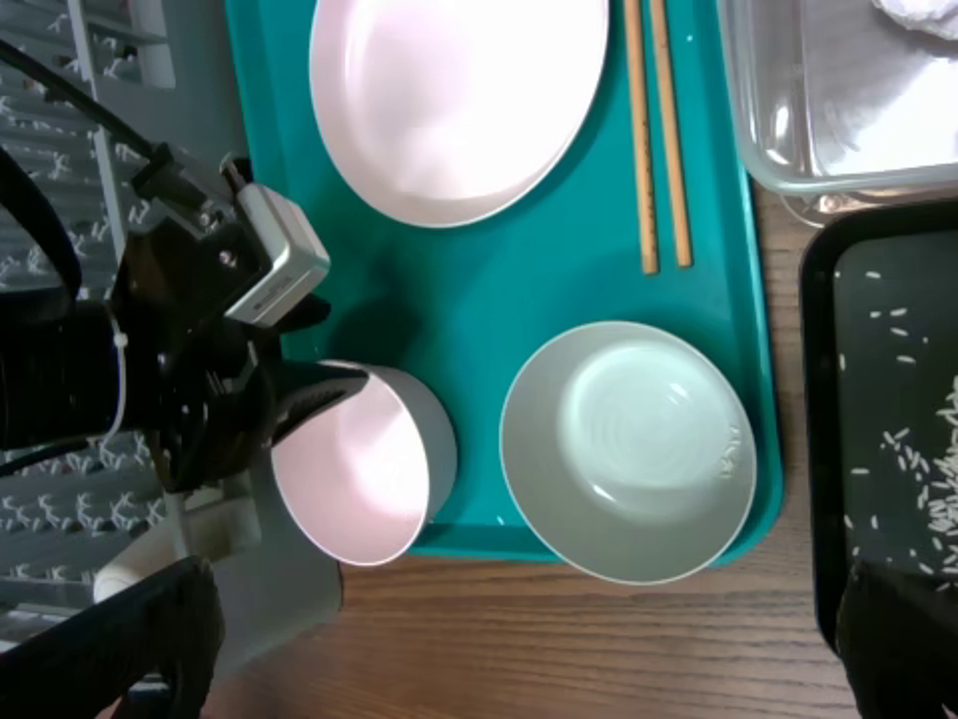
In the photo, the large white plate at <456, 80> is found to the left of the gripper.
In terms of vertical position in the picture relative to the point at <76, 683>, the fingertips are further up.
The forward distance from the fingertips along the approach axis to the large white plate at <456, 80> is 0.315 meters.
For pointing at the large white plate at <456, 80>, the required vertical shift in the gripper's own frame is up.
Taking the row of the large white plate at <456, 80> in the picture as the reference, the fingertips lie below it.
